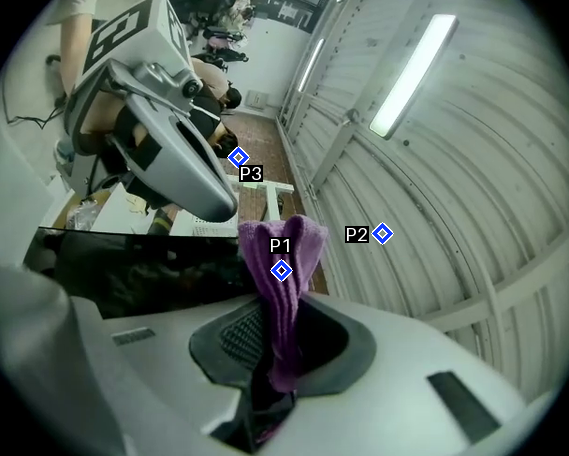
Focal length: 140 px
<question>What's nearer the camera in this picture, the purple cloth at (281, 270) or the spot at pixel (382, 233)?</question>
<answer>The purple cloth at (281, 270).</answer>
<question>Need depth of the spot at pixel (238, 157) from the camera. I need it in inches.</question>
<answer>83.1 in.</answer>
